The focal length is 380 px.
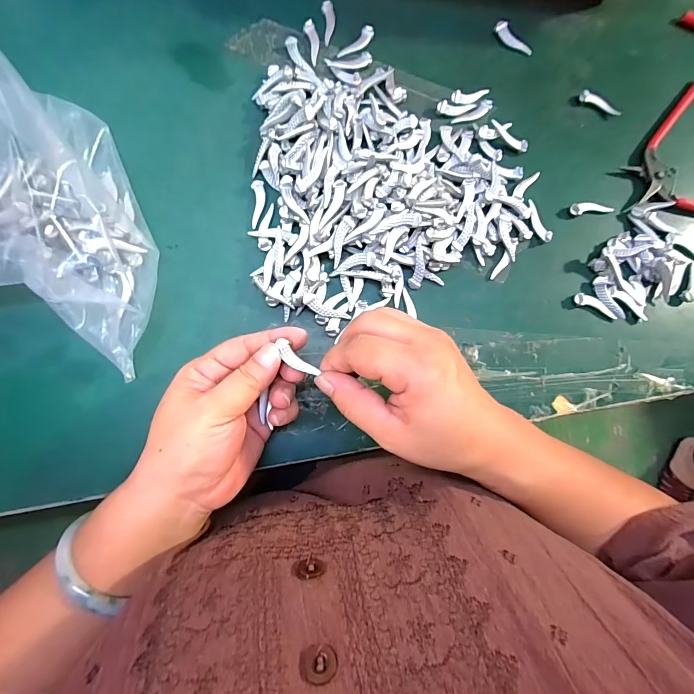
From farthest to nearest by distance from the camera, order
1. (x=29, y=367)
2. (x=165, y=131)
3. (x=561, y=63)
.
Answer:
(x=561, y=63) → (x=165, y=131) → (x=29, y=367)

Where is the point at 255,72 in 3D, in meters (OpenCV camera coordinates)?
(-0.078, -0.233, 0.319)

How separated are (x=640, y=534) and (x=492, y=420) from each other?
0.115 m

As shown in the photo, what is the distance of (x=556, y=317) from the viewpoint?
12.24 inches

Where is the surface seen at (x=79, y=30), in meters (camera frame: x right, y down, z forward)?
(-0.220, -0.259, 0.308)

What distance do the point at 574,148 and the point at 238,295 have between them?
0.321 meters

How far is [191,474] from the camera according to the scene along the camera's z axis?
0.662 feet

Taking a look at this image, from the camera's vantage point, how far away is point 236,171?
308mm

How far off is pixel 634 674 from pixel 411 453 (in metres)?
0.116

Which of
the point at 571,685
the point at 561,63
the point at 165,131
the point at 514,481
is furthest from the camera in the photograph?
the point at 561,63

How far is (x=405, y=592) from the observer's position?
0.166m

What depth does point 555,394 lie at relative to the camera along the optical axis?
30.2cm

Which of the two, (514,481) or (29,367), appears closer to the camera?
(514,481)

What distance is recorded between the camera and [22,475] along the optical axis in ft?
0.849

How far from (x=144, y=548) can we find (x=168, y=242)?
0.211 metres

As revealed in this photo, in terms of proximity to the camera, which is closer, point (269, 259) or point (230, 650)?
point (230, 650)

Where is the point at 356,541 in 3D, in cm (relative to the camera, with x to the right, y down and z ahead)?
(0.5, 10.0, 19.4)

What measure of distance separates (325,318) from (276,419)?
0.289 feet

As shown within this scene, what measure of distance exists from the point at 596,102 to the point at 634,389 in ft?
0.838

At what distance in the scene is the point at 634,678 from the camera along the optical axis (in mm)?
139

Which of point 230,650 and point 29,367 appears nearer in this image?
point 230,650

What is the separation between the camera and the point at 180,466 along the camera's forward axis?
0.200m

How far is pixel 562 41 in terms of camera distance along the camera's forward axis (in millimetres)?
349
